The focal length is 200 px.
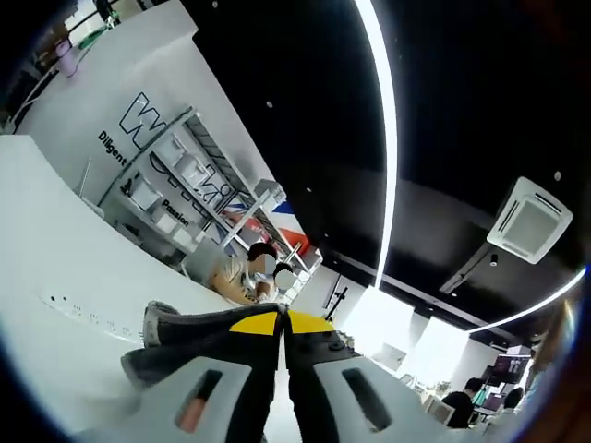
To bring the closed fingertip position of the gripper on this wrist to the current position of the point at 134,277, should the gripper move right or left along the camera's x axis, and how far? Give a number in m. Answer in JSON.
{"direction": "left", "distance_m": 0.523}

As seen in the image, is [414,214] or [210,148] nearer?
[210,148]

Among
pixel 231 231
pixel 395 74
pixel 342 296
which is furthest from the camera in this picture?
pixel 231 231

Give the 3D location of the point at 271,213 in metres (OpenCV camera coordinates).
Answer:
(-0.367, -0.193, 3.829)

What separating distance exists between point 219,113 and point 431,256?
4.288 metres

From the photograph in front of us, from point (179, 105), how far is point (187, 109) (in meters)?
0.139

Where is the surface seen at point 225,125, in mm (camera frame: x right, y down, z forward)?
(-972, -1477, 2555)

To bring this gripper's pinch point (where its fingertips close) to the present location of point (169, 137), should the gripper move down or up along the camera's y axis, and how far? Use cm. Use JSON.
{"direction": "up", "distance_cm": 94.0}

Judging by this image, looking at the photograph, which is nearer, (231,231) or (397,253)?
(231,231)

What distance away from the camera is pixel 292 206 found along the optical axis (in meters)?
4.231

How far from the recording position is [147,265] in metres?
0.669

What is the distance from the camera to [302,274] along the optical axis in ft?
15.870

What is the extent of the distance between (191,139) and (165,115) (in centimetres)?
52.2

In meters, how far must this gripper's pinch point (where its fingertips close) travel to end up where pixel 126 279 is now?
0.604

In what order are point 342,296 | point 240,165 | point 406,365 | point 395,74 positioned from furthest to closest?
point 406,365
point 240,165
point 342,296
point 395,74

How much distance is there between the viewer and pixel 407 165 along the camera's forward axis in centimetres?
203.9

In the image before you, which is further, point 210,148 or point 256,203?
point 256,203

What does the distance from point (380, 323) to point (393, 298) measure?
0.838 metres

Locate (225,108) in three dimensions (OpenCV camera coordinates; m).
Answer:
(-0.969, -1.720, 2.444)

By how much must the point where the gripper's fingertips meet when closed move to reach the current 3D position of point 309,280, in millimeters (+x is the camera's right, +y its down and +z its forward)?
(540, 1538, 5197)

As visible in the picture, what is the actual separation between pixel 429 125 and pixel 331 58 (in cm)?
127.2

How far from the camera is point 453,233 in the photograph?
219.3 centimetres

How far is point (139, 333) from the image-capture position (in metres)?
0.287

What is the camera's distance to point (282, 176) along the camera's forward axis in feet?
11.953

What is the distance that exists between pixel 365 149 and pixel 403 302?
15.118ft

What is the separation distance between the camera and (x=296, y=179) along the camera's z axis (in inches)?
138.58

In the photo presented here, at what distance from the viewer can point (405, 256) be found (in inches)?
134.04
